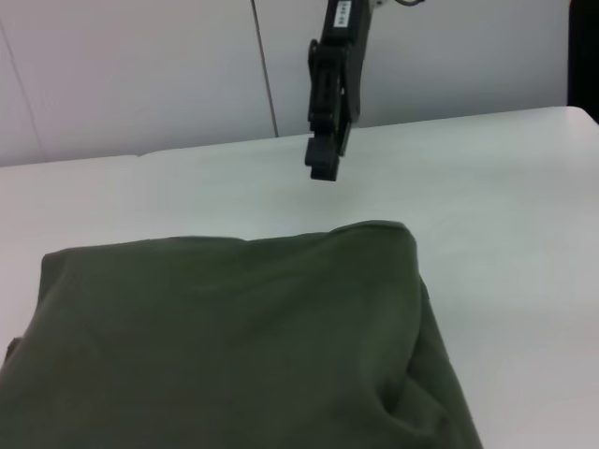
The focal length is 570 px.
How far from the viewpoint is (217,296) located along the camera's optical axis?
0.305 m

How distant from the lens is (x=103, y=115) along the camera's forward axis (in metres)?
0.843

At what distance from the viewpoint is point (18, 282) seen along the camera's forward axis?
476 millimetres

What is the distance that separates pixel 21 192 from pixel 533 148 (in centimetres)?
61.4

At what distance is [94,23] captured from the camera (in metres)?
0.786

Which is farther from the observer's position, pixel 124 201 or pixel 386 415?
pixel 124 201

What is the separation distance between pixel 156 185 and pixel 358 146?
243mm

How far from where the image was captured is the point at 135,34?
78.1cm

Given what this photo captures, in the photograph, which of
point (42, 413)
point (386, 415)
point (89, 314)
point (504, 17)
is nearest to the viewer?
point (386, 415)

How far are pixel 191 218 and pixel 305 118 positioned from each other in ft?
0.981

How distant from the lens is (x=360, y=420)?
0.203 meters

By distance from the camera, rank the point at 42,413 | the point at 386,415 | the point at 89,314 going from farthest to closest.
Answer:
the point at 89,314 → the point at 42,413 → the point at 386,415

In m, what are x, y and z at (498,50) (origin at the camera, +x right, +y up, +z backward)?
(0.248, 0.215, -0.694)

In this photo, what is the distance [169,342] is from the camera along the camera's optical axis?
27.4 centimetres

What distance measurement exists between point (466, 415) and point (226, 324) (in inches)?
4.67

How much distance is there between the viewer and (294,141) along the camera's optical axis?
74.9 centimetres

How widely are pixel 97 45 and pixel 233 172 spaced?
1.005 ft

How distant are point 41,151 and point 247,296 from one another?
27.70 inches

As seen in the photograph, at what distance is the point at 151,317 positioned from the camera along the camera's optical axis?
0.948ft

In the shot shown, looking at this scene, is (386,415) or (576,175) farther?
(576,175)

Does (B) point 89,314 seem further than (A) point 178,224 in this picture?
No

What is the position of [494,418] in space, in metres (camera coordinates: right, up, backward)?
(0.087, -0.082, -0.249)

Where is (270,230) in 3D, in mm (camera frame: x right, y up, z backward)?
(-19, -2, -484)
